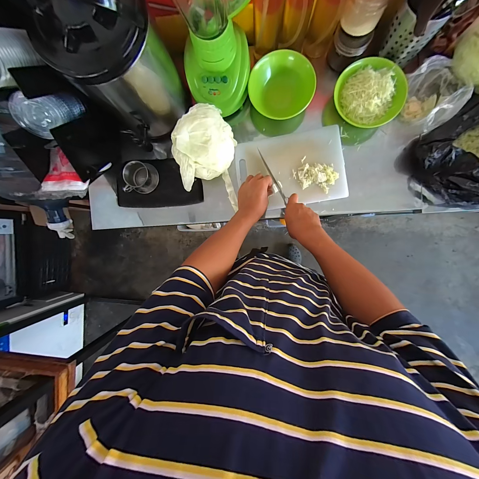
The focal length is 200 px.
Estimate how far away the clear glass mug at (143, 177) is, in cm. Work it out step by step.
Opposite edges: (122, 177), (159, 177)
Actual span ≈ 10.9 cm
Apparent span = 159 − 122 = 37 px
Depth = focal length × actual span ÷ apparent span = 200 × 10.9 ÷ 37 = 58.9 cm
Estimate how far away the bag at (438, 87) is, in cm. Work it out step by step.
Opposite edges: (403, 120), (456, 78)
Actual span ≈ 16.8 cm
Apparent span = √((456 − 403)² + (120 − 78)²) = 68 px
Depth = focal length × actual span ÷ apparent span = 200 × 16.8 ÷ 68 = 49.4 cm
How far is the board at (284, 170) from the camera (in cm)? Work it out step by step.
Opposite edges: (236, 178), (344, 160)
Actual span ≈ 31.8 cm
Apparent span = √((344 − 236)² + (178 − 160)²) = 109 px
Depth = focal length × actual span ÷ apparent span = 200 × 31.8 ÷ 109 = 58.3 cm
